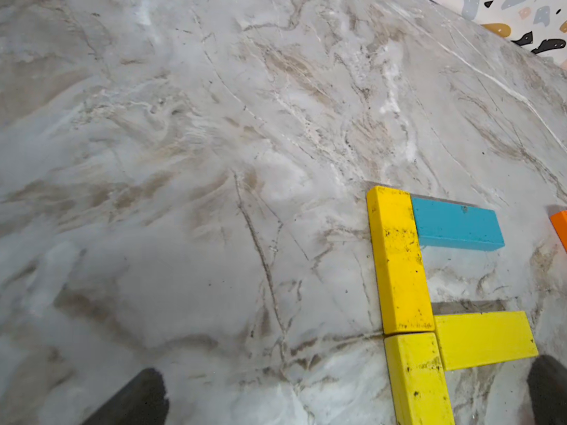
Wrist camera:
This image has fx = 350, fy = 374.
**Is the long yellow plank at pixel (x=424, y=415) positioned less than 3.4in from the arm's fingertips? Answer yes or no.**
No

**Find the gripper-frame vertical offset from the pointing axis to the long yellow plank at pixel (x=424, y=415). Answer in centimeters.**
9.8 down

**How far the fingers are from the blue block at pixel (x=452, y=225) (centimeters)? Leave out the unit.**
19.0

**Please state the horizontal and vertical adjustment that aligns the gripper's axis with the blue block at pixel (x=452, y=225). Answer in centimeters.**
8.8 right, 5.6 down

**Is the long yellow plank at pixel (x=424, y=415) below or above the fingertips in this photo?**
Below

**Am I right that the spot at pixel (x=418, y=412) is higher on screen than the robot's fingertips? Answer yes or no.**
No

